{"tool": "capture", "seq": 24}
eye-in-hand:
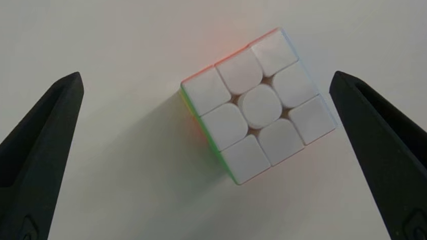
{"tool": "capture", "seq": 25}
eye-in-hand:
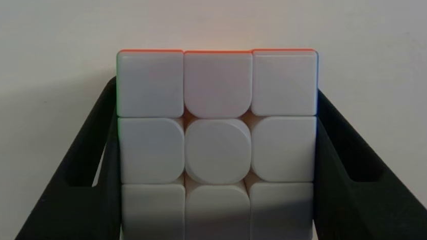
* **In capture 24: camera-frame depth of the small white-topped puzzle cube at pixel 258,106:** 156 mm.
